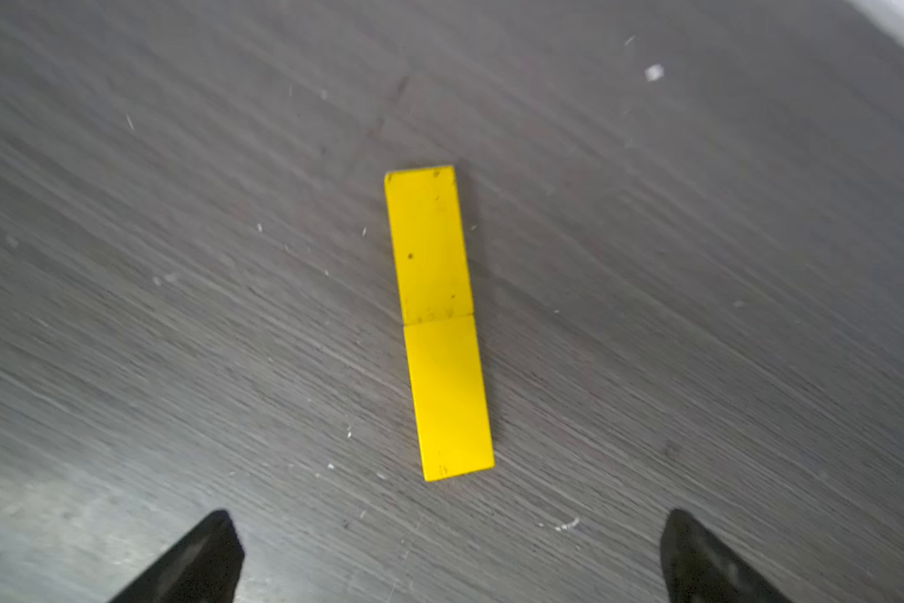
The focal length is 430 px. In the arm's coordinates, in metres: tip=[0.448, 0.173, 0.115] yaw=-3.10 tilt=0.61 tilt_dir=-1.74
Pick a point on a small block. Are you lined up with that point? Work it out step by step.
Small block: pixel (441, 344)
Where the gripper would land if lowered straight down: (433, 444)
Error right in the picture ~ 0.003 m
Error up in the picture ~ 0.037 m
Picture right, in the arm's axes = (cos(yaw), sin(yaw)) = (cos(-3.10), sin(-3.10)) = (-0.999, -0.042)
Picture up, in the arm's axes = (-sin(yaw), cos(yaw)) = (0.042, -0.999)
Move = error right * picture right + error up * picture up = 0.003 * (-0.999, -0.042) + 0.037 * (0.042, -0.999) = (-0.001, -0.037) m
New position = tip + move = (0.448, 0.173) + (-0.001, -0.037) = (0.447, 0.136) m
Distance to move = sqrt((-0.001)**2 + (-0.037)**2) = 0.037 m
Lined up (within 0.02 m)? 0.037 >= 0.02, so no
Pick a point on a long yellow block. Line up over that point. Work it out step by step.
Long yellow block: pixel (424, 209)
Where the gripper would land if lowered straight down: (433, 444)
Error right in the picture ~ -0.005 m
Error up in the picture ~ 0.089 m
Picture right, in the arm's axes = (cos(yaw), sin(yaw)) = (cos(-3.10), sin(-3.10)) = (-0.999, -0.042)
Picture up, in the arm's axes = (-sin(yaw), cos(yaw)) = (0.042, -0.999)
Move = error right * picture right + error up * picture up = -0.005 * (-0.999, -0.042) + 0.089 * (0.042, -0.999) = (0.009, -0.089) m
New position = tip + move = (0.448, 0.173) + (0.009, -0.089) = (0.457, 0.084) m
Distance to move = sqrt(0.009**2 + (-0.089)**2) = 0.089 m
Lined up before moving (within 0.02 m)? 0.089 >= 0.02, so no
